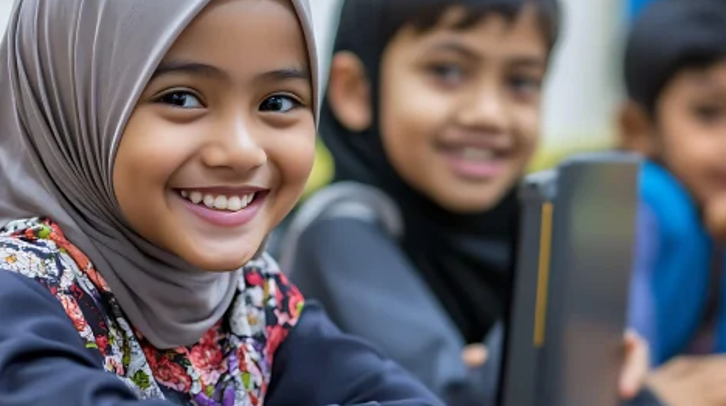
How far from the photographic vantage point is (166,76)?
95cm

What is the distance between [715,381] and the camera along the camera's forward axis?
5.19 feet

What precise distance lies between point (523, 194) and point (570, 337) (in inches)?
5.9

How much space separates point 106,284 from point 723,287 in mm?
1323

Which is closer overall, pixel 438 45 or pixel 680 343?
pixel 438 45

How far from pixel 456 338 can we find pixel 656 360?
0.66 metres

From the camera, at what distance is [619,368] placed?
145cm

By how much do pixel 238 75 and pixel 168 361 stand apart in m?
0.22

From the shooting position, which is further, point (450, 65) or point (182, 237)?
point (450, 65)

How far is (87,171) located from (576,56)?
2.68 metres

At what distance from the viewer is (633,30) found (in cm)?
234

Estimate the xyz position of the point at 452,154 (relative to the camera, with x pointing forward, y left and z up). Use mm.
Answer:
(1666, -98, 54)

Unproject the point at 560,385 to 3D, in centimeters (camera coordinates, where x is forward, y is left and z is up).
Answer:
(132, -17, -16)

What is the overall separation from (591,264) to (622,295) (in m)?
0.10

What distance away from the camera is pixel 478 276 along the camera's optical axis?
5.81 ft

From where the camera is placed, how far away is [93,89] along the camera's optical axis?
97 centimetres

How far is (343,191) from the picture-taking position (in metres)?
1.65

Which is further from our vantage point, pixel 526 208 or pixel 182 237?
pixel 526 208

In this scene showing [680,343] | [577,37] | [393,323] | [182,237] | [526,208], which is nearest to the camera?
[182,237]

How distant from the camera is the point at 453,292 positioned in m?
1.79

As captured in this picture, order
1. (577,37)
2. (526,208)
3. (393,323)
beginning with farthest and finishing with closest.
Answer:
(577,37) > (393,323) > (526,208)

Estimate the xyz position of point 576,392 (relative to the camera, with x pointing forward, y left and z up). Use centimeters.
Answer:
(135, -19, -17)

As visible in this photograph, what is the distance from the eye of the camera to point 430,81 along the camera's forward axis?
5.44 feet
